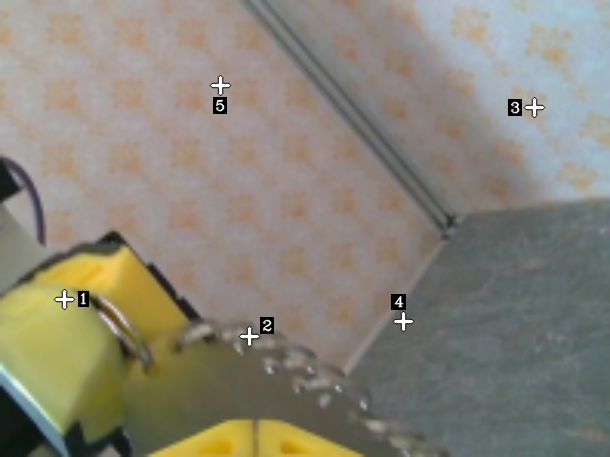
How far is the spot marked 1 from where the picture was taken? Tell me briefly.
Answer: From where the picture was taken, the spot marked 1 is about 137 millimeters away.
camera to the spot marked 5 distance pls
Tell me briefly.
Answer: In this image, the depth of the spot marked 5 is roughly 834 millimeters.
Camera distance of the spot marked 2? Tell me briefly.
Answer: In camera coordinates, the spot marked 2 has a depth of 140 millimeters.
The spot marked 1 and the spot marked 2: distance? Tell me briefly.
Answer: From the spot marked 1 to the spot marked 2 it is 51 millimeters.
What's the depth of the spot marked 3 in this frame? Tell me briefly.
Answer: Relative to the camera, the spot marked 3 sits at a depth of 686 millimeters.
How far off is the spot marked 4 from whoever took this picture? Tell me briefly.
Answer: The depth of the spot marked 4 is 818 millimeters.
